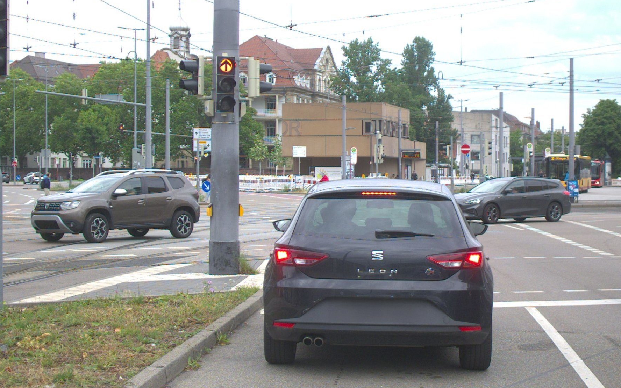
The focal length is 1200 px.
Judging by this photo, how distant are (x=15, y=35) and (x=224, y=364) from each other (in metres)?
4.11

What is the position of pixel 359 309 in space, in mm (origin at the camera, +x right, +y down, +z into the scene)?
(346, 817, 8539)

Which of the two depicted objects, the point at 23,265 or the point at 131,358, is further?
the point at 23,265

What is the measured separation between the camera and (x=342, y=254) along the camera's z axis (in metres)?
8.65

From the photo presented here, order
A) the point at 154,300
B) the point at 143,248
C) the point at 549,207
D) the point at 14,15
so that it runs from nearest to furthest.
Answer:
the point at 14,15 < the point at 154,300 < the point at 143,248 < the point at 549,207

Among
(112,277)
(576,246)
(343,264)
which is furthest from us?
(576,246)

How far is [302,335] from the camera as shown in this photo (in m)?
8.56

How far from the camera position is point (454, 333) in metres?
8.54

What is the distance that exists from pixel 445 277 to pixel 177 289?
7.10 metres

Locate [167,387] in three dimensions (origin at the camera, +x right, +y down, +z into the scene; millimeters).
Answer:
(-965, 1296, 8075)

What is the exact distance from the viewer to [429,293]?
8487 mm

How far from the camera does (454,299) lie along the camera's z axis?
8529 millimetres

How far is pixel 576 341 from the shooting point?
36.1 ft

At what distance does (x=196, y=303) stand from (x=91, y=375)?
13.8 feet

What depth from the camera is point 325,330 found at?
854 cm

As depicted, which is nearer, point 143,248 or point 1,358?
point 1,358

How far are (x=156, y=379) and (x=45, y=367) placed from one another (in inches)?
42.4

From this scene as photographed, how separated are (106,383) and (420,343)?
87.8 inches

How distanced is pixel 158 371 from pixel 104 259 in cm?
1342

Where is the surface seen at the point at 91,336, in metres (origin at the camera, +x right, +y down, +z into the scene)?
(-1.80, 1.17, 9.85)

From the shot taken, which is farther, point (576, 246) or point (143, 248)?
point (576, 246)

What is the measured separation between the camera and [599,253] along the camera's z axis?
80.0 ft

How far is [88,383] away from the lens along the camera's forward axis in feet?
25.6
